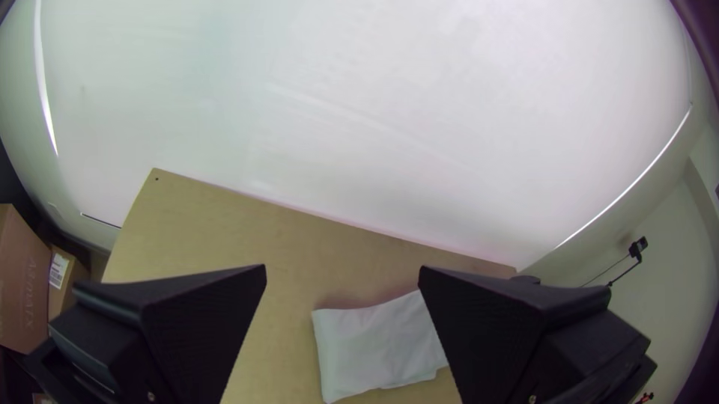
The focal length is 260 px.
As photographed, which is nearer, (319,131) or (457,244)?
(319,131)

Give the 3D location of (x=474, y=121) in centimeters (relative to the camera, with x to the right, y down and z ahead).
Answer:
(23.3, -14.9, 40.2)

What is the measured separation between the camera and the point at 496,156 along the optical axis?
0.47 meters

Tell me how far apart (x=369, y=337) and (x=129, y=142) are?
24.64 inches

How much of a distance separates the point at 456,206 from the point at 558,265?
115.2 cm

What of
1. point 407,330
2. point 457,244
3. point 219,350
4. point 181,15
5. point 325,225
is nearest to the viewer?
point 219,350

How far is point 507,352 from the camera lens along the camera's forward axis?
4.8 cm

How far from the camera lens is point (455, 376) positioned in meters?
0.07

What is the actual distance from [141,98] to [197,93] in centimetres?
12.2

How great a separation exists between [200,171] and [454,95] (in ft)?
1.62

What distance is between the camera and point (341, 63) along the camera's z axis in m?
0.33

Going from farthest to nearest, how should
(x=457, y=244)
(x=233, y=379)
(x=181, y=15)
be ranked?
(x=457, y=244), (x=233, y=379), (x=181, y=15)

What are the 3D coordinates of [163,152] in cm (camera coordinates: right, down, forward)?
(-36.0, -10.6, 42.1)

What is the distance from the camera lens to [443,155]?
0.47m

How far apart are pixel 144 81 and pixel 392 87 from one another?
413 mm

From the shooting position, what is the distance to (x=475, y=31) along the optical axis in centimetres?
27.5

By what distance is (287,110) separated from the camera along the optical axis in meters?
0.39

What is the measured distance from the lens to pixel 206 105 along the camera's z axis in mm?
361

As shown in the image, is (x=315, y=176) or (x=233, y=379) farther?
(x=315, y=176)

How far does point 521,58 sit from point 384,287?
52.5cm

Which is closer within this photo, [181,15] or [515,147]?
[181,15]

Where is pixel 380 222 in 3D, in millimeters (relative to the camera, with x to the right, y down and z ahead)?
(89, 42, 620)

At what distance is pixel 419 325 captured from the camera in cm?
49.5
